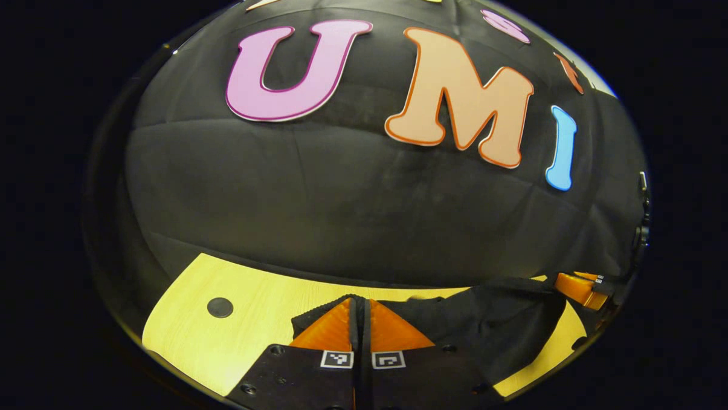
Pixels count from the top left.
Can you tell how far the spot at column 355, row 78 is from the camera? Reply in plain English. The estimated depth of the spot at column 355, row 78 from the camera is 10.3 in.
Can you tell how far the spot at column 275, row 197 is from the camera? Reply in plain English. The estimated depth of the spot at column 275, row 197 from the camera is 13.1 in.
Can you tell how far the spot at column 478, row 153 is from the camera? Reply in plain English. The estimated depth of the spot at column 478, row 153 from the camera is 12.3 in.
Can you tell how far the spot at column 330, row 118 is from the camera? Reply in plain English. The estimated depth of the spot at column 330, row 118 from the camera is 11.3 in.
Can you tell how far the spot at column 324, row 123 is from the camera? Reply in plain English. The estimated depth of the spot at column 324, row 123 from the camera is 11.4 in.
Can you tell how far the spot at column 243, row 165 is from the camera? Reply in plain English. The estimated depth of the spot at column 243, row 165 from the camera is 12.1 in.
